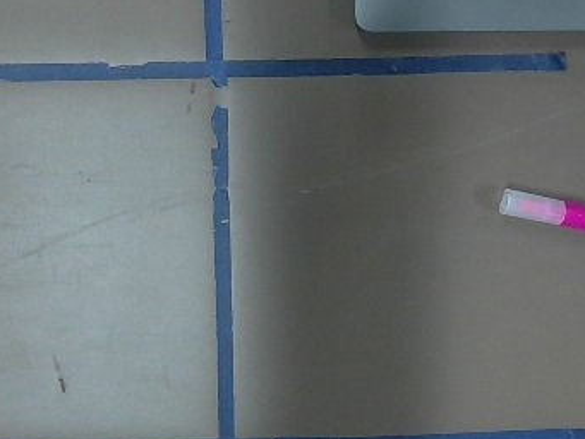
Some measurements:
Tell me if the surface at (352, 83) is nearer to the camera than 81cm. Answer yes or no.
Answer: Yes
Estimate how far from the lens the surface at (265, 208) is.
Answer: Roughly 48.2cm
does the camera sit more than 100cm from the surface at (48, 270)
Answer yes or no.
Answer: No
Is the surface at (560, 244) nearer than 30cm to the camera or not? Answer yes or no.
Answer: No
